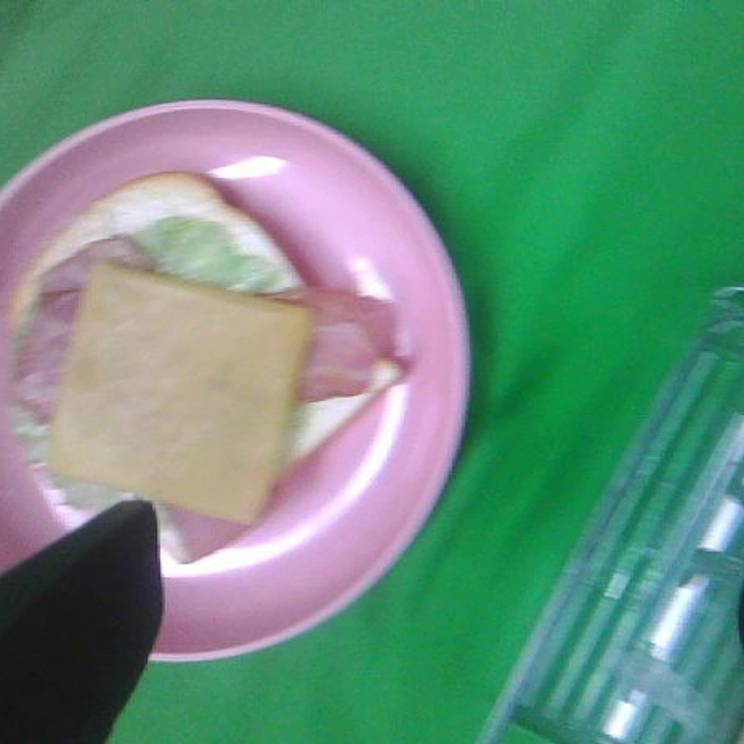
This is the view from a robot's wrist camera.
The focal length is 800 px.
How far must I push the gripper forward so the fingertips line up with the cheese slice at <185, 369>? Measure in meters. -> 0.179 meters.
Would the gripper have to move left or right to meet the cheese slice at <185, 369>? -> Left.
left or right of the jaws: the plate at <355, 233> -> Left.
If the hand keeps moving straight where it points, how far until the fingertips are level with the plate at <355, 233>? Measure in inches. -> 8.6 inches.
